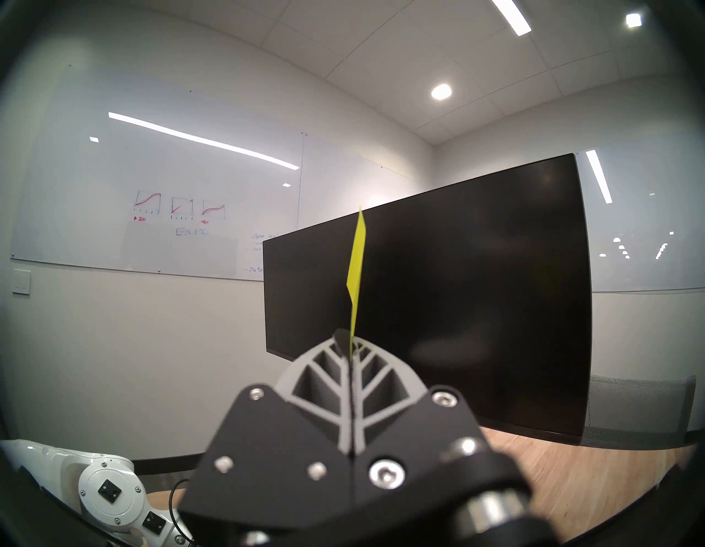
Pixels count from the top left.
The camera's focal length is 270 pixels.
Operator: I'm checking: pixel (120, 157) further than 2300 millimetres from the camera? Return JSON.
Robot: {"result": false}
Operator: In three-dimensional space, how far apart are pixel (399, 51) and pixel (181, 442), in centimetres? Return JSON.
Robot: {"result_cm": 320.4}
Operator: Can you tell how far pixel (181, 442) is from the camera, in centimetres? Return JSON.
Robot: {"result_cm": 146.5}
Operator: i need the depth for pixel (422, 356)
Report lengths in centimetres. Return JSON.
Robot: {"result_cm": 43.3}
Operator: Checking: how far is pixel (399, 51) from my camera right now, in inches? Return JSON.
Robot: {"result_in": 75.6}
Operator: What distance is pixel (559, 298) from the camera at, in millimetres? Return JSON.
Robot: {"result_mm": 293}
